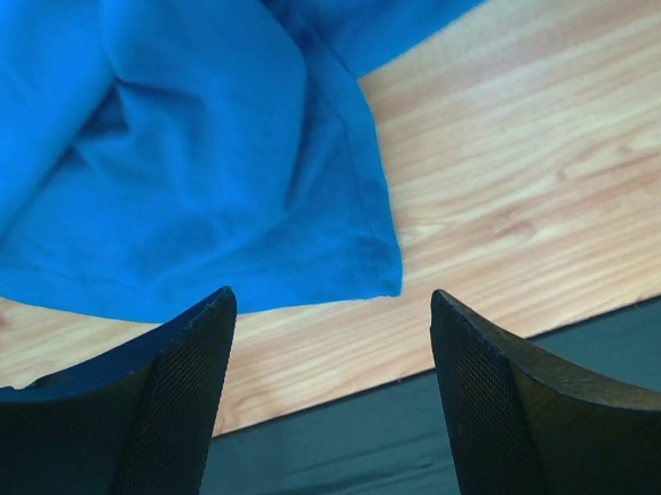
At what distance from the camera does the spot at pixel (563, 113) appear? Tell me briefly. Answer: Somewhere near 16.2 cm.
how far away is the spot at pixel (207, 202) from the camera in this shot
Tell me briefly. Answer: The camera is 17.6 cm from the spot at pixel (207, 202).
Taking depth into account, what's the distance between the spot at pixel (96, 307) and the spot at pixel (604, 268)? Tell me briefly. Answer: I'd say 23.4 cm.
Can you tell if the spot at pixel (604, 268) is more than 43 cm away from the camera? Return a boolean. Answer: false
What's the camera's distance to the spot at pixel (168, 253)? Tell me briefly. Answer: Approximately 19.1 cm.
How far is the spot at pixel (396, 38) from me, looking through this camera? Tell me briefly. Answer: Approximately 13.8 cm.
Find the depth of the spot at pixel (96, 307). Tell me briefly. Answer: The camera is 21.2 cm from the spot at pixel (96, 307).
